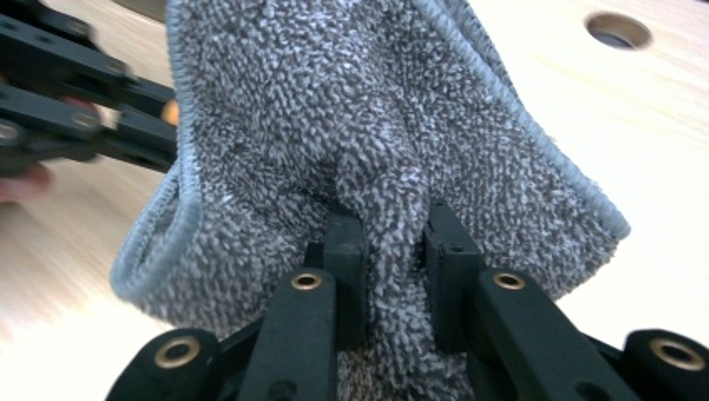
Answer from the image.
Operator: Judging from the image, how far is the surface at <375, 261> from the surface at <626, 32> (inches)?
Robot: 13.7
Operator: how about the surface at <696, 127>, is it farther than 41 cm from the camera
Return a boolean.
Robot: False
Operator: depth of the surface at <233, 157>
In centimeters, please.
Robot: 9.7
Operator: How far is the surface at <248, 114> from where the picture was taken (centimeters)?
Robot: 9.6
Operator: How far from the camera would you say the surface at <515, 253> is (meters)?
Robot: 0.106
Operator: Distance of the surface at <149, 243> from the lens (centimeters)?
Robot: 10.1
